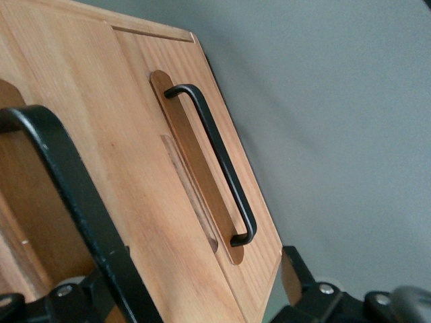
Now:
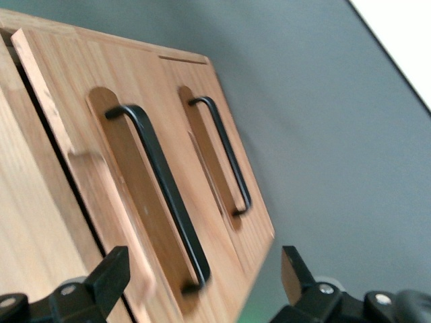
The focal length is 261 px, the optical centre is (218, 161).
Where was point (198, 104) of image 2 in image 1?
[179, 95]
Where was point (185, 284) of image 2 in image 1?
out of view
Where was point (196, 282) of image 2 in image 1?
out of view
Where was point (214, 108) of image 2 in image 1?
[200, 100]
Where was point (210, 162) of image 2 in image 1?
[196, 175]
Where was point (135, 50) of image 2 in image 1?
[70, 16]
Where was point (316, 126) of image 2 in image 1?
[335, 118]
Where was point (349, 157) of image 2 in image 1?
[379, 157]
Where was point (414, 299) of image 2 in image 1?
on the gripper
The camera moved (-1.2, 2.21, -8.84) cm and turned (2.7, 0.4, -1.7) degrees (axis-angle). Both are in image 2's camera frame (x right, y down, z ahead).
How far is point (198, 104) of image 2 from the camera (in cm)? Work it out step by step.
Match in image 1: (179, 95)
Lens distortion: small
Corrected for the turn = (179, 95) rotated by (-2.7, -0.4, 1.7) degrees = (179, 107)
Parallax in x = 179 - 198 = -19 px
Pixels from centre = 179 - 218 = -39 px
Depth = (focal length * move right - pixels from centre * move ahead) / parallax = (261 * (-1.2) - (-39) * (-8.84)) / (-19) = (-313.2 - 344.76) / (-19) = -657.96 / (-19) = 34.6 cm
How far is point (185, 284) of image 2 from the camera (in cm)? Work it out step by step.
Match in image 1: out of view, so can't triangulate
Depth by eye ~ 21.6 cm
